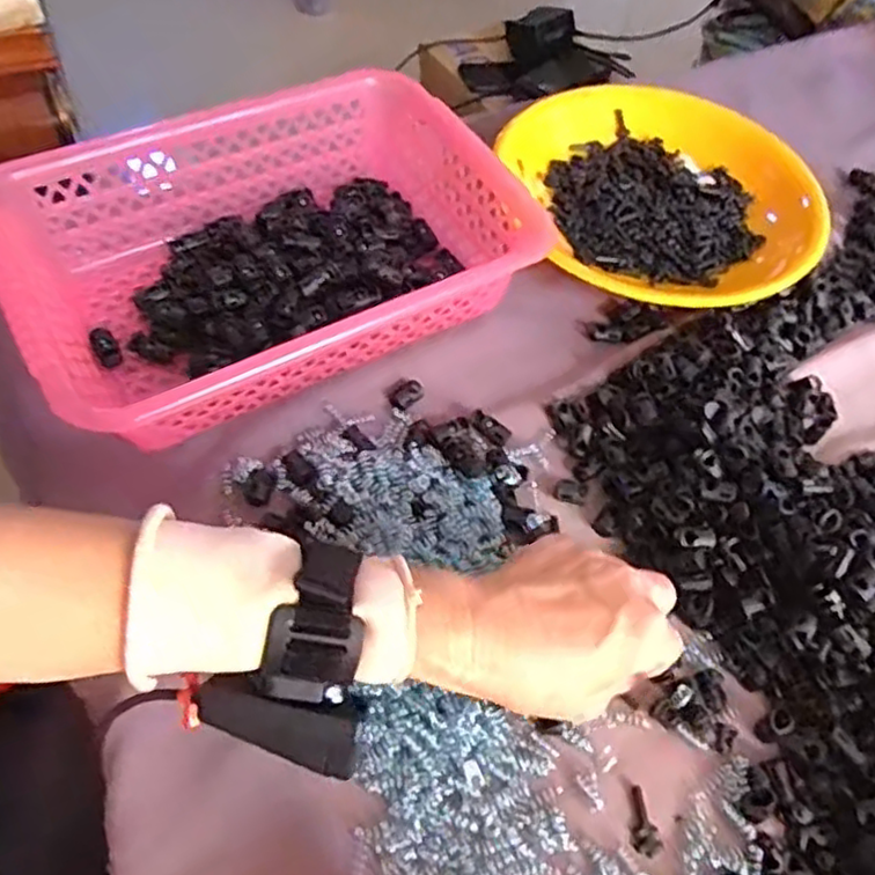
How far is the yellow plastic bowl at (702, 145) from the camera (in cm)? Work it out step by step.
Edge pixels: (494, 140), (824, 252)
Real size ≈ 26.1 cm
Size in the image = sqrt((824 - 494)^2 + (252 - 140)^2) = 348 px
Focal length ≈ 760 px
Depth = focal length * real size / size in the image = 760 * 26.1 / 348 = 57.0 cm
